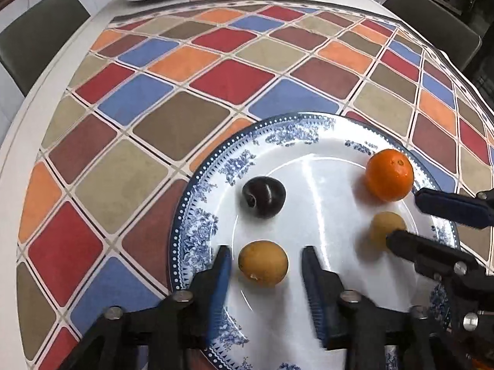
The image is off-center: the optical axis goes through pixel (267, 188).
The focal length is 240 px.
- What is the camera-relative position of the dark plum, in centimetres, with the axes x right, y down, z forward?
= (-0.2, 0.2, 14.2)
